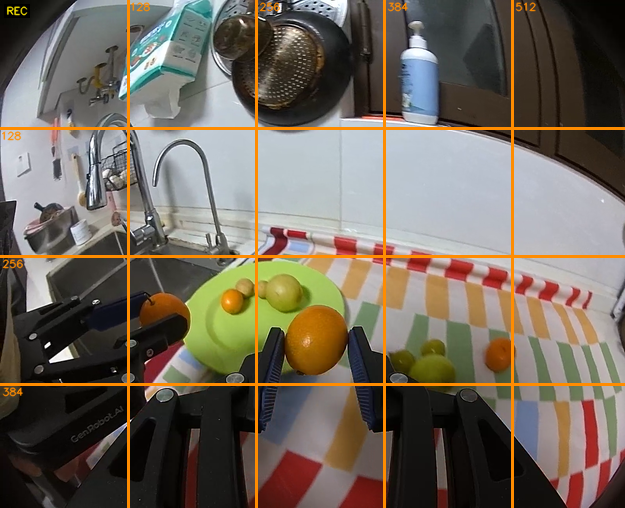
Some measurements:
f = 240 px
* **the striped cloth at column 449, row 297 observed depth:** 338 millimeters
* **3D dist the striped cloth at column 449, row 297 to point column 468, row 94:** 359 millimeters
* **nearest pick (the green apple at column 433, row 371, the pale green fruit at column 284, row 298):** the green apple
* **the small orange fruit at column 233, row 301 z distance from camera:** 308 millimeters
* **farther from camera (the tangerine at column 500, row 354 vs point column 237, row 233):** point column 237, row 233
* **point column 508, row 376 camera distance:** 204 millimeters
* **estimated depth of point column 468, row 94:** 273 millimeters
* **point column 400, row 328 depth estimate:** 296 millimeters
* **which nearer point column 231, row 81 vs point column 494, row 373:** point column 494, row 373
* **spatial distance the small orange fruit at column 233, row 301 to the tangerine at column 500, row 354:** 346 millimeters
